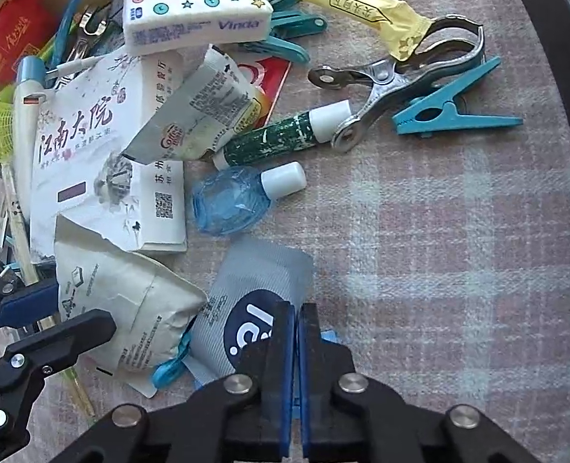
> How far is the spot at (563, 392) from where the picture was taken? Measure in metres. Return JSON.
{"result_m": 0.101}
> i need the depth for the spot at (258, 125)
Measure in metres. Return JSON.
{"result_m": 0.178}
> Is the spot at (439, 68) more in the foreground than the spot at (237, 420)? Return JSON.
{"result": false}
> What distance separates the spot at (257, 355) from the spot at (258, 125)? Measure in metres. Return JSON.
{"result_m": 0.122}
> How much extra distance from the camera does the spot at (325, 170) have compared with the spot at (257, 355)? Measure in metres. Return JSON.
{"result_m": 0.069}
> Range to the spot at (249, 364)? Measure in metres. Return JSON.
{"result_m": 0.089}
